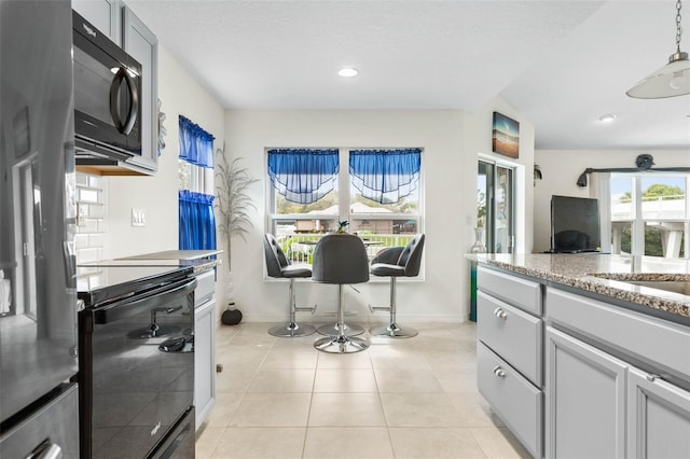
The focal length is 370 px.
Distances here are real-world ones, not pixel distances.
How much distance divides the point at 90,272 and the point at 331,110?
3.45 meters

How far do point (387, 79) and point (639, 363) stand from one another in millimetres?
3019

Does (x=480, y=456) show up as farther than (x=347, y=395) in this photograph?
No

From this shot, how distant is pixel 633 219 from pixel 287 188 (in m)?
6.01

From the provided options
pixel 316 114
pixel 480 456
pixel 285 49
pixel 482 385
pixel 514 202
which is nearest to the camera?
pixel 480 456

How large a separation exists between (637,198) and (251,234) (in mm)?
6533

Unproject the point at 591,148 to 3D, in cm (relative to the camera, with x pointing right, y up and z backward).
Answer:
(416, 137, -631)

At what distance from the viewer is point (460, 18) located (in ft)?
7.96

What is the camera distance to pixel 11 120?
544 mm

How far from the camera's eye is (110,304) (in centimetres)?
108

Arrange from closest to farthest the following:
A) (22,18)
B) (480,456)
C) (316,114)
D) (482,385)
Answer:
(22,18)
(480,456)
(482,385)
(316,114)

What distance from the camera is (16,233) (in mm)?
556

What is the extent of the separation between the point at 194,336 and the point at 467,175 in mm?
3628

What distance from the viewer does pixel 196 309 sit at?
1838 millimetres

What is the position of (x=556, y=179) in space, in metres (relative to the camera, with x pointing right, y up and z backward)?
(3.61, 0.85, -6.37)

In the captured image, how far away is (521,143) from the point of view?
518cm

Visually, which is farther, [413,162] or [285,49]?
[413,162]

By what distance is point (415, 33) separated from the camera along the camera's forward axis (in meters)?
2.62

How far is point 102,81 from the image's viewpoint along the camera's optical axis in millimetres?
1364

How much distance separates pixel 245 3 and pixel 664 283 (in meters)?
2.58

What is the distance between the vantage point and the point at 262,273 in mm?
4391

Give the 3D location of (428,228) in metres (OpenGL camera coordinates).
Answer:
(0.99, 0.01, -4.43)

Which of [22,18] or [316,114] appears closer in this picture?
[22,18]
